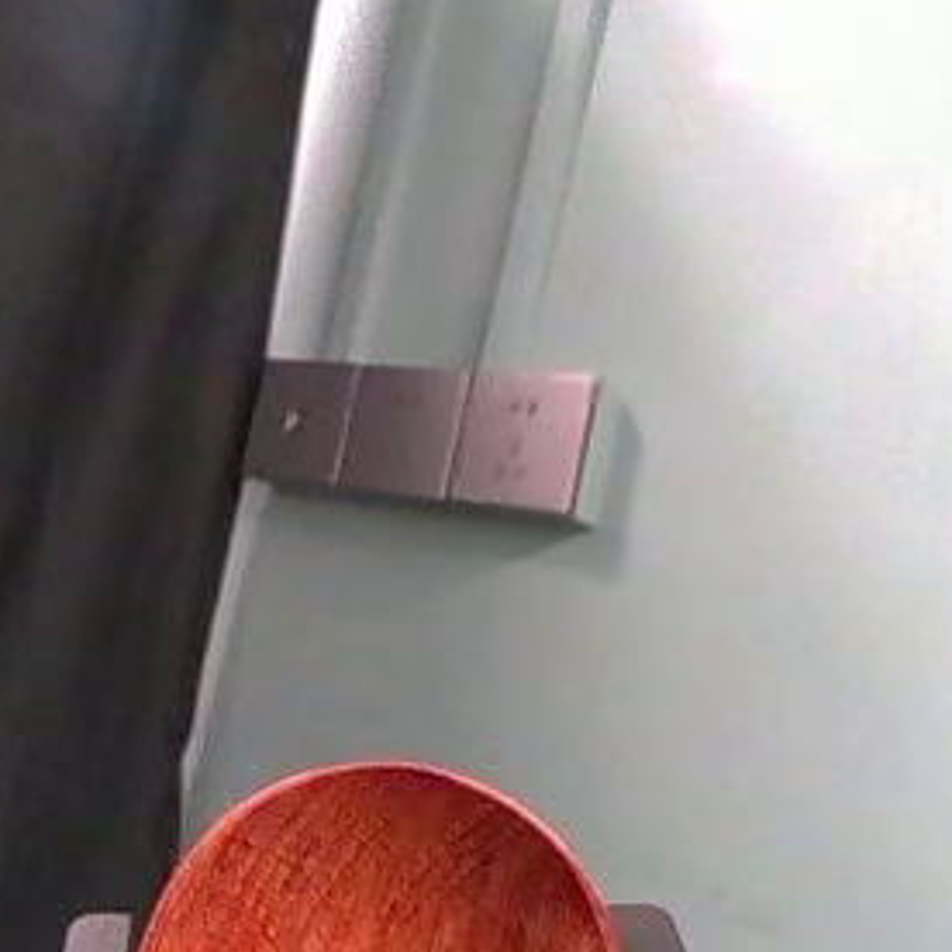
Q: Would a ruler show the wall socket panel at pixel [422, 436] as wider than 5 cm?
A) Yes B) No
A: A) Yes
